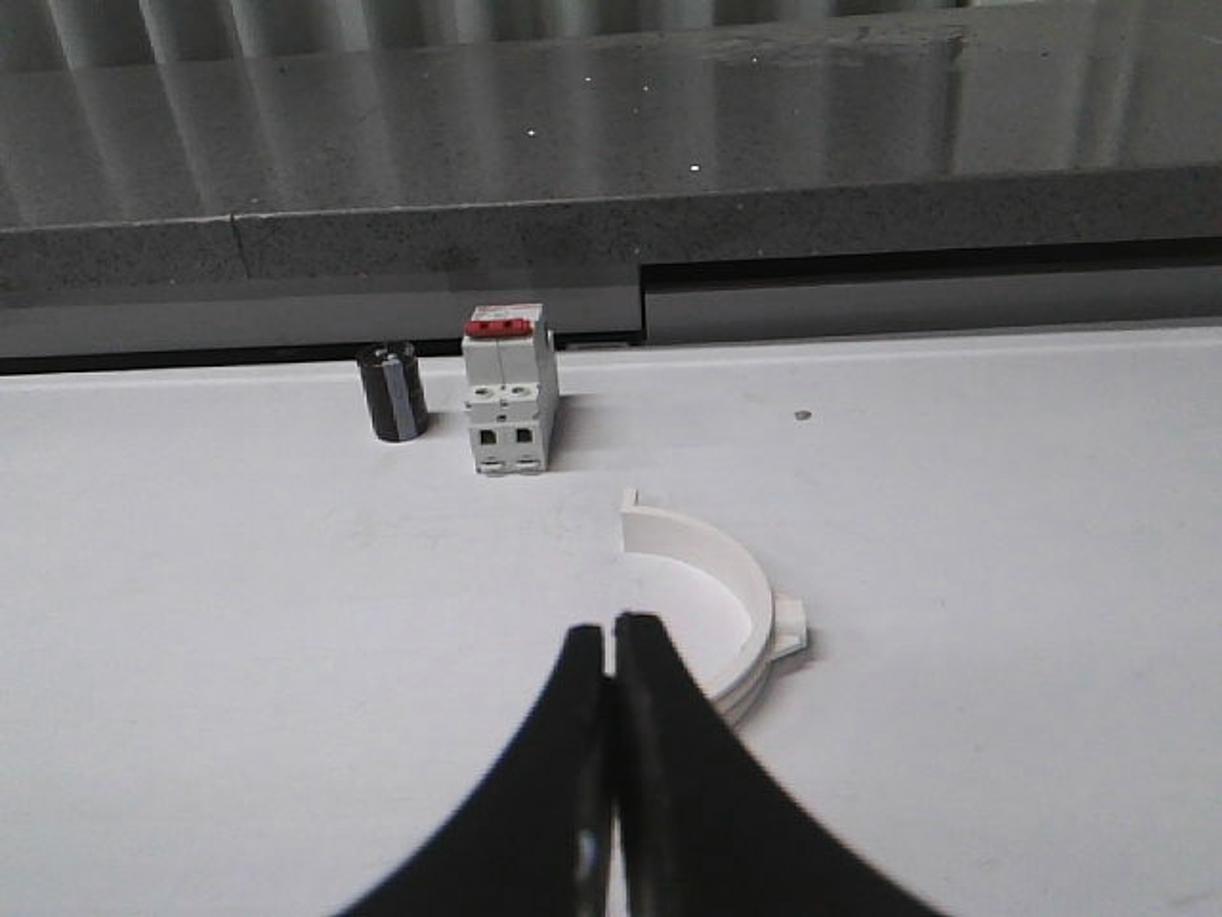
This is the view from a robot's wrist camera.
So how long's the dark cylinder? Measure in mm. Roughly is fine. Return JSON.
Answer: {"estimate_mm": 51}
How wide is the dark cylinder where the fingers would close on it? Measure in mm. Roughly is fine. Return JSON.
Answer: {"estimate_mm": 28}
